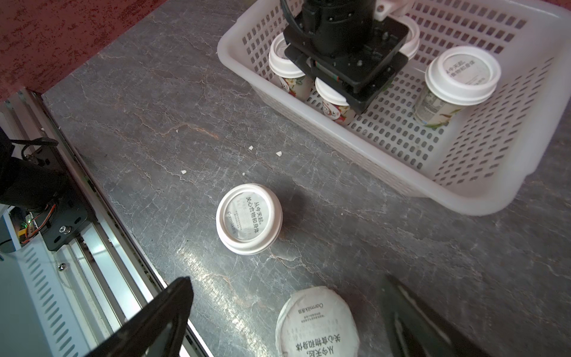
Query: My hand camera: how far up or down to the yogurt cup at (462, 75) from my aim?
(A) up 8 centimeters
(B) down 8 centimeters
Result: A
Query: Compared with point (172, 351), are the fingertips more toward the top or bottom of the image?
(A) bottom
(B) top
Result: B
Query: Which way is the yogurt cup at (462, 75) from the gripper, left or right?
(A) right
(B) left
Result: A
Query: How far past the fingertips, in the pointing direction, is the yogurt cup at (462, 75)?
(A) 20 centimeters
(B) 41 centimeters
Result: A
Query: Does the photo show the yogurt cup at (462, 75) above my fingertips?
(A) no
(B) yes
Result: B
